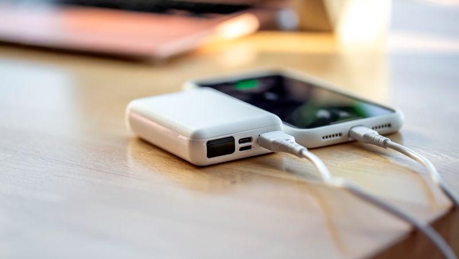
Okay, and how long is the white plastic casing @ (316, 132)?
Around 141 mm.
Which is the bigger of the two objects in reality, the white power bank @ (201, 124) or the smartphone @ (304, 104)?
The smartphone.
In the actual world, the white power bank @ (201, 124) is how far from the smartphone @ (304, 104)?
Around 109 mm.
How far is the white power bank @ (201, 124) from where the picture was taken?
Around 594 mm.
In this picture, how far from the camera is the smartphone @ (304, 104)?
Around 677 mm.
